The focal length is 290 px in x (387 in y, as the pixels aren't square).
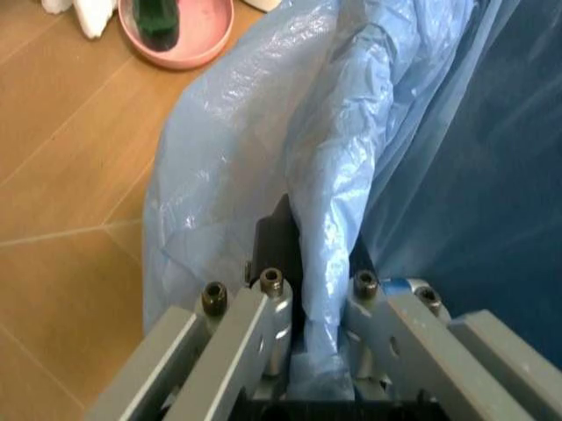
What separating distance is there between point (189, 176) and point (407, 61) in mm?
126

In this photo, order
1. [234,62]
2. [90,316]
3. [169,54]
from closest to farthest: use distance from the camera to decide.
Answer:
1. [234,62]
2. [90,316]
3. [169,54]

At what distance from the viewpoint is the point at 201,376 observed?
0.215ft

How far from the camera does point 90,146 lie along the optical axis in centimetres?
45.1

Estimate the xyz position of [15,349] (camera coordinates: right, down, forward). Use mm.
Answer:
(-327, 128, 352)

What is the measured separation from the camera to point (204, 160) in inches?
6.92

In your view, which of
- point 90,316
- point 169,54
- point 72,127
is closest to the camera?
point 90,316

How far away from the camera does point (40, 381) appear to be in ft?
1.135

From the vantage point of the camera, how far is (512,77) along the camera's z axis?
0.556 feet

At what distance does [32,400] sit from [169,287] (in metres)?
0.324

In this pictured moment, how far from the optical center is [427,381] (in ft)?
0.227

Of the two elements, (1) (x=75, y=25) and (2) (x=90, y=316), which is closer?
(2) (x=90, y=316)

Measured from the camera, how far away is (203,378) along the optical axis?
65mm

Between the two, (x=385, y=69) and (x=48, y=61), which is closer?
(x=385, y=69)

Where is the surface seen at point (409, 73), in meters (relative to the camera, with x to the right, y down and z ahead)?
(0.062, -0.050, 0.136)

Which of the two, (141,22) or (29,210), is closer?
(29,210)

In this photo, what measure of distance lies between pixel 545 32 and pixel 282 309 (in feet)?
0.582

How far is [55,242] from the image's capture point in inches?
15.69

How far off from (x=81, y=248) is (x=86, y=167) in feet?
0.331

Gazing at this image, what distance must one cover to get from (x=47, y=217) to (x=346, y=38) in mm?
464

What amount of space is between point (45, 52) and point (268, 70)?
1.716 ft

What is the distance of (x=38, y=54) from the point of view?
1.598 feet

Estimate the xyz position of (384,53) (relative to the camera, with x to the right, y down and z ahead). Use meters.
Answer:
(0.044, -0.050, 0.118)
